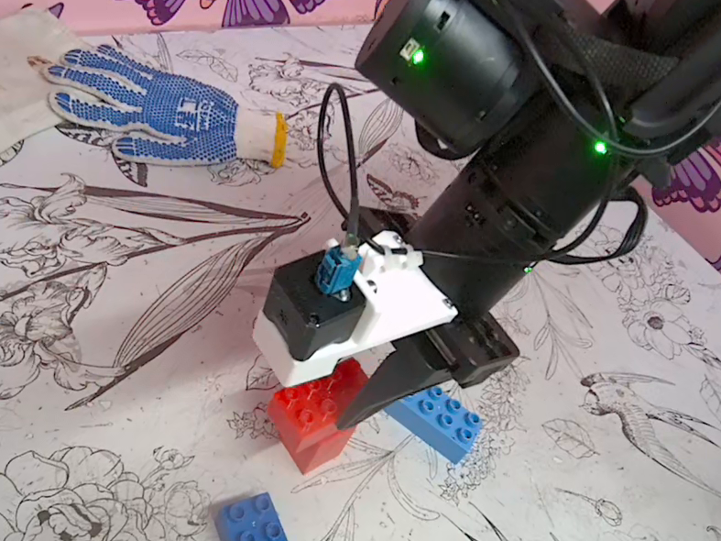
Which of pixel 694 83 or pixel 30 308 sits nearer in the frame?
pixel 694 83

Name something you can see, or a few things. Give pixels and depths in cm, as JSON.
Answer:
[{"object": "short red brick", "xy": [311, 445], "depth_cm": 36.7}]

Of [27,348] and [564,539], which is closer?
[27,348]

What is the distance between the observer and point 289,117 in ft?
2.135

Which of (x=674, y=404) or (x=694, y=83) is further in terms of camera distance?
(x=674, y=404)

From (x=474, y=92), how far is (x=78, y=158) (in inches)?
14.47

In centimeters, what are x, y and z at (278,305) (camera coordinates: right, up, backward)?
(-3.5, -1.5, -25.2)

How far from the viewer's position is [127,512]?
33.6 centimetres

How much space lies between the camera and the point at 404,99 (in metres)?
0.278

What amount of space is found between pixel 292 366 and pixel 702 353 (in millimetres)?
529

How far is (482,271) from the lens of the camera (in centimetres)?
30.2

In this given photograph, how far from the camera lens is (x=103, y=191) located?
1.617 feet

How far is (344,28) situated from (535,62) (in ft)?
1.977

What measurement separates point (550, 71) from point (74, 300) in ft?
1.084

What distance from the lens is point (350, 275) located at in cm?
24.8

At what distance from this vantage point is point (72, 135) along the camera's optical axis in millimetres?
523

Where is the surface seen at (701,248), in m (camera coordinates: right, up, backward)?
(0.412, 0.019, -0.791)

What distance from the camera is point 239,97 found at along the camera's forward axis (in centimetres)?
64.5
